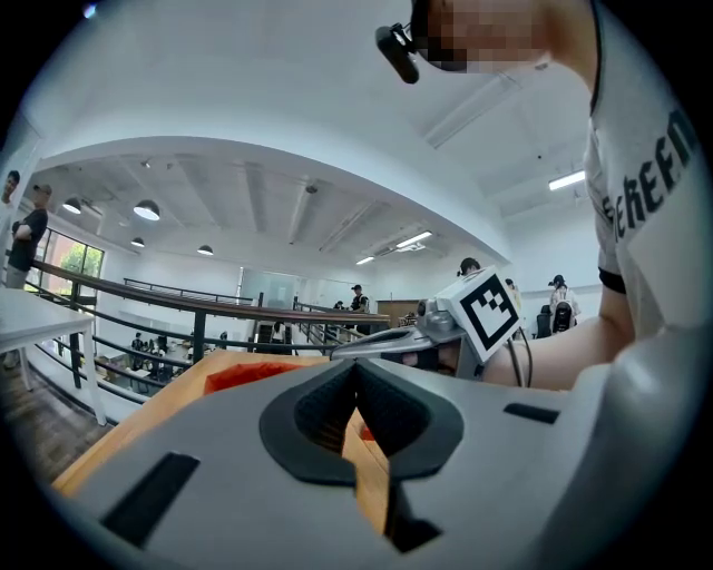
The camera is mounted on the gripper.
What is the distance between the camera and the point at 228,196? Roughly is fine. around 3.3 m
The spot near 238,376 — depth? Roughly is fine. around 0.2 m
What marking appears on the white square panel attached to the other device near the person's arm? A black-and-white square fiducial marker pattern
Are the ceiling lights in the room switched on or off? Some of the ceiling lights, including the tube-shaped ones, are switched on.
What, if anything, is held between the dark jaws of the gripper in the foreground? No object is clearly visible between the jaws of the gripper.
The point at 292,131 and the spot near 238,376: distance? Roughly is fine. around 1.7 m
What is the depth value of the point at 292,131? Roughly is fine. around 1.1 m
